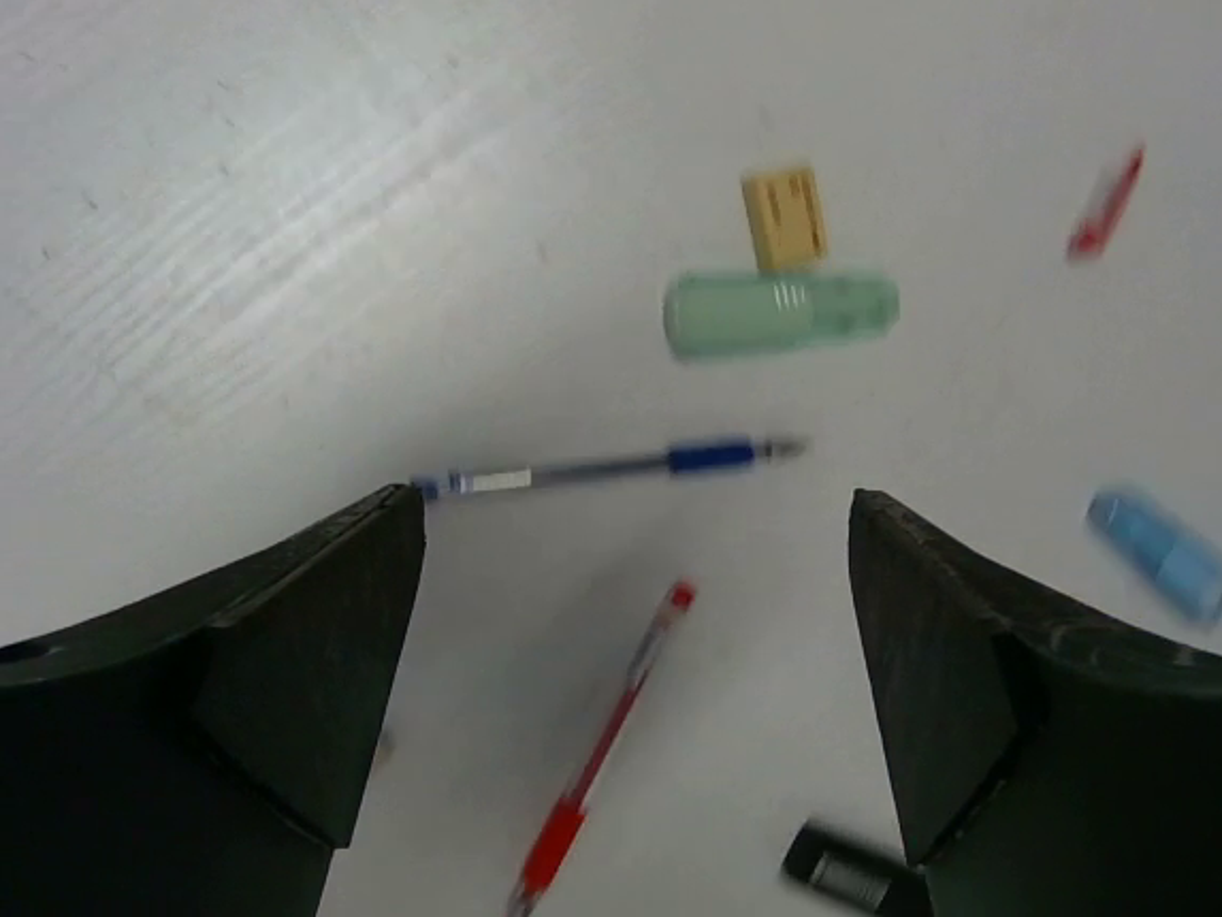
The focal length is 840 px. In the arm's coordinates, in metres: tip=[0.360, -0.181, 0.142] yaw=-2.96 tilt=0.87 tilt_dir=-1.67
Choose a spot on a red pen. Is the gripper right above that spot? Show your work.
Red pen: at (1101, 218)
Where the gripper would land: (528, 442)
Offset right in the picture ≈ 0.228 m
Offset up in the picture ≈ 0.082 m
Picture right, in the arm's axes = (cos(yaw), sin(yaw)) = (cos(-2.96), sin(-2.96)) = (-0.984, -0.181)
Picture up, in the arm's axes = (-sin(yaw), cos(yaw)) = (0.181, -0.984)
Move = offset right · picture right + offset up · picture up = 0.228 · (-0.984, -0.181) + 0.082 · (0.181, -0.984) = (-0.210, -0.122) m
New position = tip + move = (0.360, -0.181) + (-0.210, -0.122) = (0.150, -0.303) m
Distance to move = √((-0.210)² + (-0.122)²) = 0.243 m
Lined up (within 0.02 m)? 0.243 ≥ 0.02, so no
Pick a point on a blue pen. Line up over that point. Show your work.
Blue pen: at (732, 453)
Where the gripper would land: (528, 442)
Offset right in the picture ≈ 0.069 m
Offset up in the picture ≈ -0.006 m
Picture right, in the arm's axes = (cos(yaw), sin(yaw)) = (cos(-2.96), sin(-2.96)) = (-0.984, -0.181)
Picture up, in the arm's axes = (-sin(yaw), cos(yaw)) = (0.181, -0.984)
Move = offset right · picture right + offset up · picture up = 0.069 · (-0.984, -0.181) + (-0.006) · (0.181, -0.984) = (-0.069, -0.007) m
New position = tip + move = (0.360, -0.181) + (-0.069, -0.007) = (0.291, -0.188) m
Distance to move = √((-0.069)² + (-0.007)²) = 0.069 m
Already lined up (within 0.02 m)? 0.069 ≥ 0.02, so no
